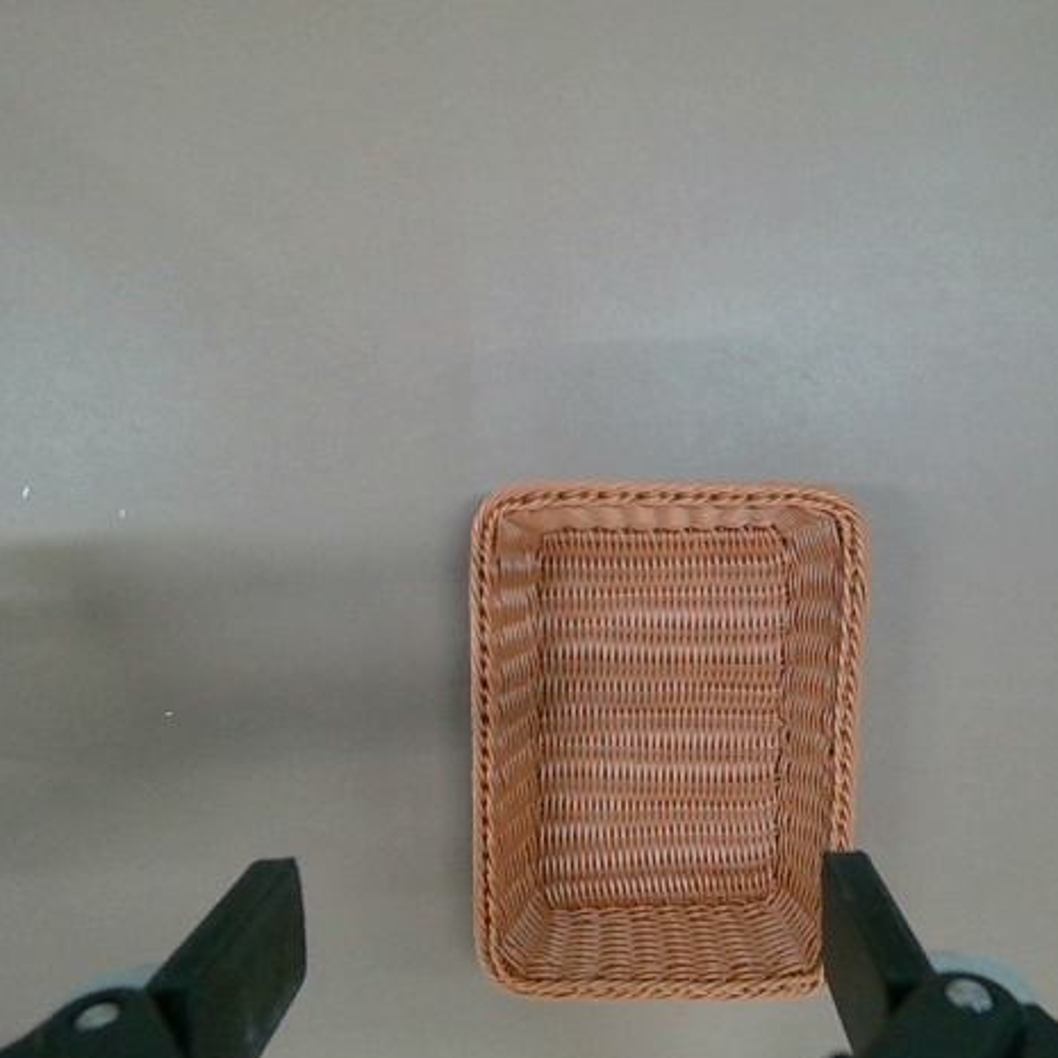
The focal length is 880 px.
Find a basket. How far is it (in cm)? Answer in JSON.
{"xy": [670, 631], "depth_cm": 60.4}
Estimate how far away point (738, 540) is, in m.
0.596
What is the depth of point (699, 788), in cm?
61.9
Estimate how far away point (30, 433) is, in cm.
59.0
